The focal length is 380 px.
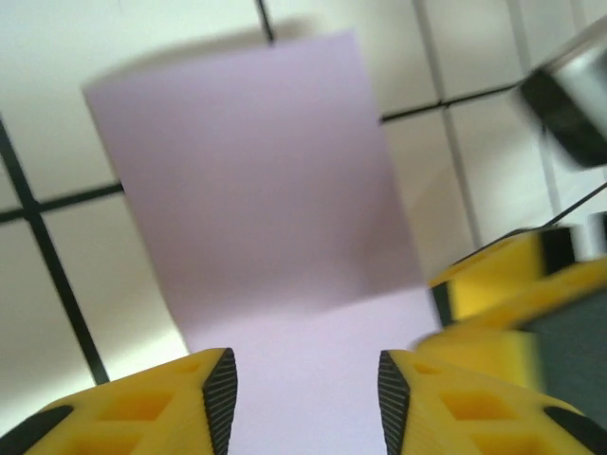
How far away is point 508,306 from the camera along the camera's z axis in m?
0.106

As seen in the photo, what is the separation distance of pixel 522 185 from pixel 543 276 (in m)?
0.118

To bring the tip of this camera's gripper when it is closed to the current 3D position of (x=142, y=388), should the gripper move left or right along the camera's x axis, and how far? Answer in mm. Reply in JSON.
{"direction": "left", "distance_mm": 32}

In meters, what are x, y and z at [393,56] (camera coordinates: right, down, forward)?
(0.047, -0.089, 0.191)

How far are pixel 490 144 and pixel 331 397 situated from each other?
0.179 m

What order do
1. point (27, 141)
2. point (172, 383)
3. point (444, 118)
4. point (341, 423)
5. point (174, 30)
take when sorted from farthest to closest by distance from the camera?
1. point (444, 118)
2. point (341, 423)
3. point (174, 30)
4. point (27, 141)
5. point (172, 383)

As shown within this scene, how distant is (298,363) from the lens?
15.6 centimetres

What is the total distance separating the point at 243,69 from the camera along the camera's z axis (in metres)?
0.147

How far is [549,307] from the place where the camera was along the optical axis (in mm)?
91

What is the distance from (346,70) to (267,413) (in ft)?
0.504

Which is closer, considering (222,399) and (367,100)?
(222,399)

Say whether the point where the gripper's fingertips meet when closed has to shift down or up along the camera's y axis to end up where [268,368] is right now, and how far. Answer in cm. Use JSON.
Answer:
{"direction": "down", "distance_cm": 2.1}

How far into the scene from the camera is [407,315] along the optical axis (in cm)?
19.0

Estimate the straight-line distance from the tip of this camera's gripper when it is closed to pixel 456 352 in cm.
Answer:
4.1

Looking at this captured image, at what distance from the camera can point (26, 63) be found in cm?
11.1

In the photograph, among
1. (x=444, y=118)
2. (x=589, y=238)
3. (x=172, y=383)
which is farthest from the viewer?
(x=589, y=238)

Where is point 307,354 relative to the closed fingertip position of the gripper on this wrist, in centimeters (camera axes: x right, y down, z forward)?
(0.1, 1.9, 6.4)

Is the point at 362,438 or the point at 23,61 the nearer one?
the point at 23,61

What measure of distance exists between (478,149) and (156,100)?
18.5 centimetres

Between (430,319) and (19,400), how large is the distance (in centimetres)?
16.7

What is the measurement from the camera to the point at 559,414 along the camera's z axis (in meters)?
0.061

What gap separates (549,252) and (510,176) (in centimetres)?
10.6

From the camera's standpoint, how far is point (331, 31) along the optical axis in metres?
0.171

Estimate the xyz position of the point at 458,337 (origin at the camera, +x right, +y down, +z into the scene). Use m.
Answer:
(0.044, 0.030, 0.104)

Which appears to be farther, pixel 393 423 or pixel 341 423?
pixel 341 423

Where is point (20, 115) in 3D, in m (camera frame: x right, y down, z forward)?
(-0.083, -0.034, 0.110)

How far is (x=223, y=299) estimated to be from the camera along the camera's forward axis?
14.0 cm
